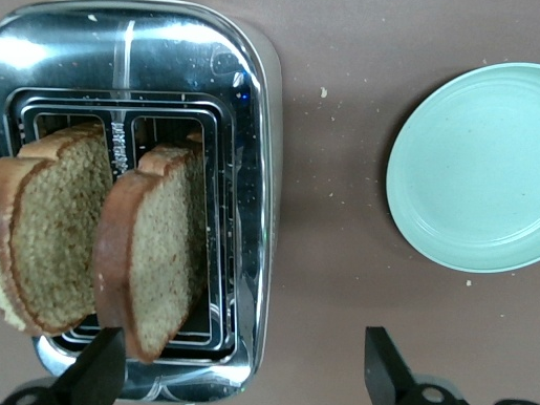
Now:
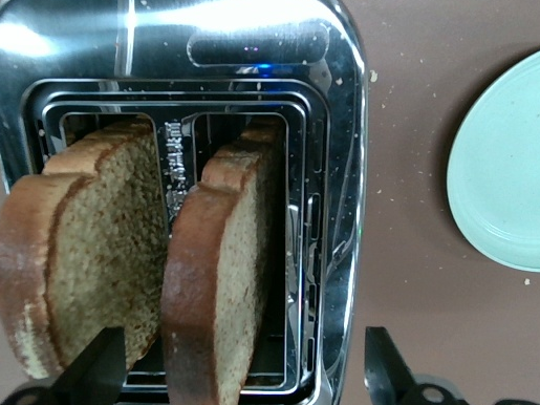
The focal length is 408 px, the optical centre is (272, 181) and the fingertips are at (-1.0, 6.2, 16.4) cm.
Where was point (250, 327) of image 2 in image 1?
[181, 290]
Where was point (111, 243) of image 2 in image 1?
[69, 214]
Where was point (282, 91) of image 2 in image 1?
[201, 102]
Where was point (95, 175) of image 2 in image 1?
[56, 160]
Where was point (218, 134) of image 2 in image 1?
[167, 135]
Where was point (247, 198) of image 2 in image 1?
[173, 183]
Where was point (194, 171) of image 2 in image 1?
[134, 161]
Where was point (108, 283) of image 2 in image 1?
[65, 245]
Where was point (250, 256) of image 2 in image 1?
[178, 230]
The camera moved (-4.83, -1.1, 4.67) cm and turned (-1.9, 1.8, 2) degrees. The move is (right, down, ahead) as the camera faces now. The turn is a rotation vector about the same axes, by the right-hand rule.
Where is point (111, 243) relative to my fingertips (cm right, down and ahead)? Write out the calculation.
Match in image 1: (69, 214)
Lens distortion: small
Corrected for the turn = (69, 214) rotated by (1.9, -1.8, -2) degrees = (54, 208)
Disparity in x = 54 - 111 = -57 px
Pixels from centre = 54 - 272 = -218 px
Depth = (focal length * move right - pixels from centre * move ahead) / disparity = (408 * (-4.83) - (-218) * 4.67) / (-57) = (-1970.64 - (-1018.06)) / (-57) = -952.58 / (-57) = 16.7 cm
Right of the camera = (x - centre x) * depth / focal length = (111 - 272) * 16.7 / 408 = -6.6 cm
Down from the camera = (y - centre y) * depth / focal length = (243 - 181) * 16.7 / 408 = 2.5 cm
From the fingertips = (right, down, depth) - fingertips = (-6.6, 2.5, 16.7) - (-1.0, 6.2, 16.4) = (-5.6, -3.7, 0.3) cm
Between the fingers? no
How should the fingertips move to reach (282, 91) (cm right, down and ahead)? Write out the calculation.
Match in image 1: (201, 102)
Lens distortion: small
Corrected for the turn = (201, 102) rotated by (1.9, -1.8, -2) degrees = (184, 90)
Disparity in x = 184 - 282 = -98 px
Pixels from centre = 184 - 272 = -88 px
Depth = (focal length * move right - pixels from centre * move ahead) / disparity = (408 * (-4.83) - (-88) * 4.67) / (-98) = (-1970.64 - (-410.96)) / (-98) = -1559.68 / (-98) = 15.9 cm
Right of the camera = (x - centre x) * depth / focal length = (282 - 272) * 15.9 / 408 = 0.4 cm
Down from the camera = (y - centre y) * depth / focal length = (91 - 181) * 15.9 / 408 = -3.5 cm
From the fingertips = (right, down, depth) - fingertips = (0.4, -3.5, 15.9) - (-1.0, 6.2, 16.4) = (1.4, -9.7, -0.5) cm
Between the fingers? no
